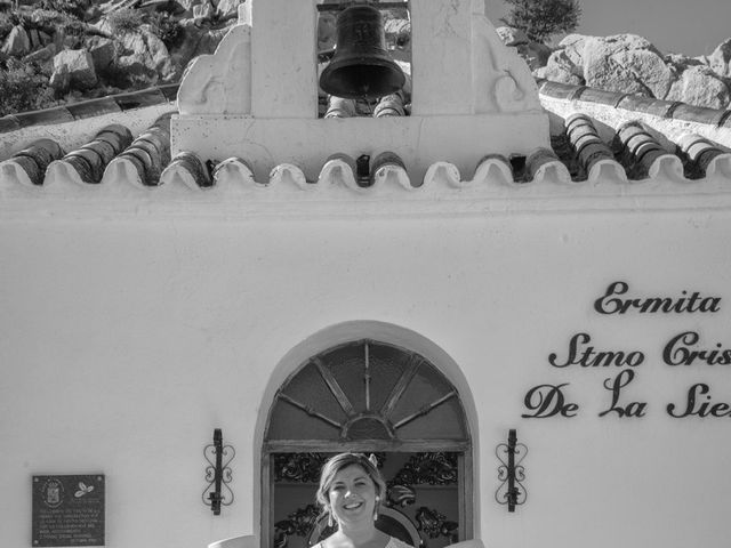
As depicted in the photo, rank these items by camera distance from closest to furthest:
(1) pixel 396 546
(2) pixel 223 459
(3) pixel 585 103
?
(1) pixel 396 546, (2) pixel 223 459, (3) pixel 585 103

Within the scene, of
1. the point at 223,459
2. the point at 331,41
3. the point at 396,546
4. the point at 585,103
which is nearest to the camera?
the point at 396,546

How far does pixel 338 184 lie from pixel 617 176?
176cm

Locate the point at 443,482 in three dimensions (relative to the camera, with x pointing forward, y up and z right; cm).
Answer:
(862, -140, 53)

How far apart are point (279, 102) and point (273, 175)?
918 millimetres

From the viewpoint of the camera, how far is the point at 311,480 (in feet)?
28.3

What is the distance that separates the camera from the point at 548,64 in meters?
33.9

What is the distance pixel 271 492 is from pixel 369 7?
3269 millimetres

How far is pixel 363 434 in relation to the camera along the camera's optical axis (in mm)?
8594

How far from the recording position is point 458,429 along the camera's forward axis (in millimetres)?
8586

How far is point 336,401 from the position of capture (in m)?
8.63

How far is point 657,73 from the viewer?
31500 millimetres

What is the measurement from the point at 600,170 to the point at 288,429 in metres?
2.66

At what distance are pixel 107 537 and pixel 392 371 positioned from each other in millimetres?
2142

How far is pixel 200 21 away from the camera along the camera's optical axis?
3997cm

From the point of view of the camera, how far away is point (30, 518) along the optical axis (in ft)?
26.5

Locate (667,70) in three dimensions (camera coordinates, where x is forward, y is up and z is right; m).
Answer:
(31.89, 5.06, 7.51)

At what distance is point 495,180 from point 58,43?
33.6 meters

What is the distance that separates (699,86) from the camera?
103ft

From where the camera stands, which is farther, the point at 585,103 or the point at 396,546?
the point at 585,103

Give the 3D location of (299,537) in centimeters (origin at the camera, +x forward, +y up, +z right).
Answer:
(857, -176, -44)

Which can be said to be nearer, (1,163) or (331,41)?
(1,163)

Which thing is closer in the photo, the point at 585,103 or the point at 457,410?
the point at 457,410
